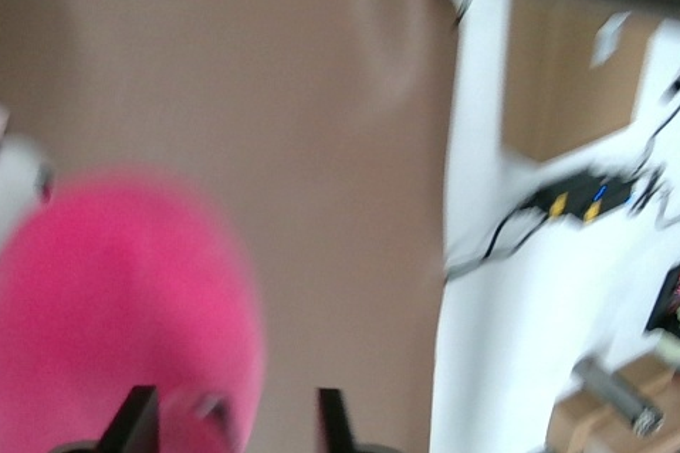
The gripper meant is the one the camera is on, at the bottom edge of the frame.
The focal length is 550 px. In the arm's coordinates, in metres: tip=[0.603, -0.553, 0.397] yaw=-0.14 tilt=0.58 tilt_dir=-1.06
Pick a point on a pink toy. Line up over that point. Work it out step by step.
Pink toy: pixel (121, 288)
Spot straight below the gripper: (230, 422)
Offset right in the picture ~ -0.021 m
Offset up in the picture ~ 0.021 m
Picture right, in the arm's axes = (cos(yaw), sin(yaw)) = (cos(-0.14), sin(-0.14)) = (0.990, -0.140)
Picture up, in the arm's axes = (-sin(yaw), cos(yaw)) = (0.140, 0.990)
Move = offset right * picture right + offset up * picture up = -0.021 * (0.990, -0.140) + 0.021 * (0.140, 0.990) = (-0.018, 0.024) m
Goal = tip + move = (0.603, -0.553) + (-0.018, 0.024) = (0.585, -0.529) m
Length of the move = sqrt((-0.018)**2 + 0.024**2) = 0.030 m
Lined up before the move (within 0.02 m)? 0.030 >= 0.02, so no
